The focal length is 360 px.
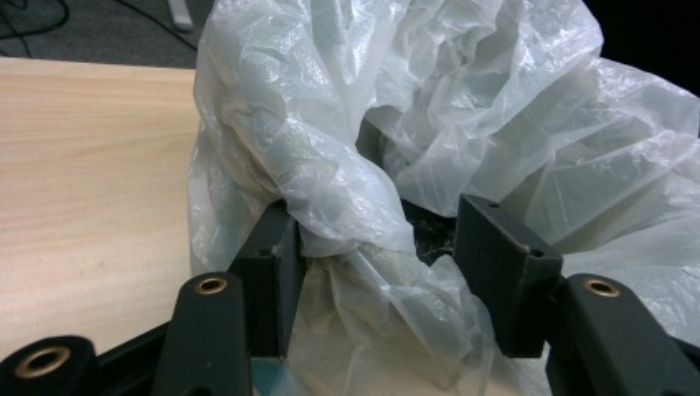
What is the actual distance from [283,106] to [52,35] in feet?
5.303

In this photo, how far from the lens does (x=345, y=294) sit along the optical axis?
9.5 centimetres

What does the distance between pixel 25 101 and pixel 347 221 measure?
34.3 cm

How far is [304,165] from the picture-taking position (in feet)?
0.308

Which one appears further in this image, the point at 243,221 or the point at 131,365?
the point at 243,221

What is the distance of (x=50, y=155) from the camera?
0.896 feet

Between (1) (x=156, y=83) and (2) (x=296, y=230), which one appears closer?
(2) (x=296, y=230)

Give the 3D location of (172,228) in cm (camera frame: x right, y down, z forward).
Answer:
(-13.8, 2.3, 27.7)

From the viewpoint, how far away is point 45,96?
0.301m

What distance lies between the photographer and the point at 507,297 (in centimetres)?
8.0

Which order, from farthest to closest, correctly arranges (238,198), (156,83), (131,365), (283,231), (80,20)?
(80,20) → (156,83) → (238,198) → (283,231) → (131,365)

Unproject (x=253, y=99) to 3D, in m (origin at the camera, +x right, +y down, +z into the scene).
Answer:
(-0.028, -0.029, 0.105)

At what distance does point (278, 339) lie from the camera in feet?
0.244

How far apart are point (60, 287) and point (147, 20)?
161.5cm

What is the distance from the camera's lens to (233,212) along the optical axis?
13.3 cm

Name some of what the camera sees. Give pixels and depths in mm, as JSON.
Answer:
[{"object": "bag", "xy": [355, 207], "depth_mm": 92}]

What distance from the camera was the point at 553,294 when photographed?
2.98 inches

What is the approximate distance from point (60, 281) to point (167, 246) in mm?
65
